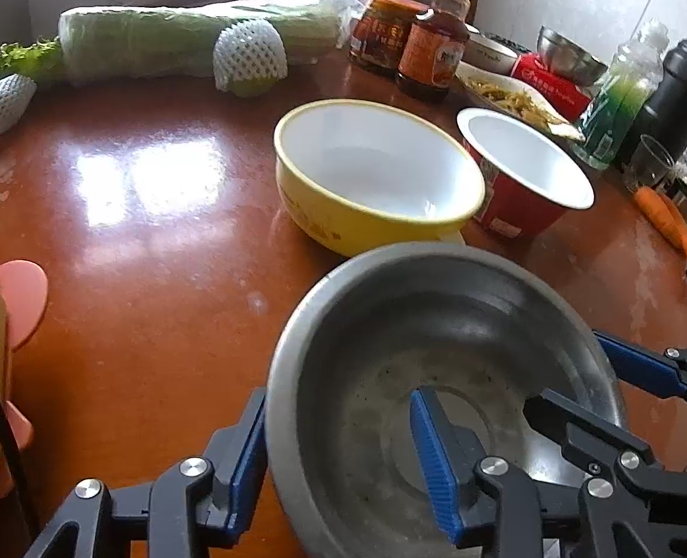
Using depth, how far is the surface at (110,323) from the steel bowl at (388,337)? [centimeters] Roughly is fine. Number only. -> 12
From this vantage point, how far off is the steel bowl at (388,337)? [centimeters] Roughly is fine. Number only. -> 15
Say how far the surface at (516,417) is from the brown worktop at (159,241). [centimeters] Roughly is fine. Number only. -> 20
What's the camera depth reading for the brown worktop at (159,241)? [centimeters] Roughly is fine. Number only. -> 17
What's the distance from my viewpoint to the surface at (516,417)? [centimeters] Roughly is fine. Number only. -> 15
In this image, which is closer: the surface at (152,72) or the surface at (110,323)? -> surface at (110,323)
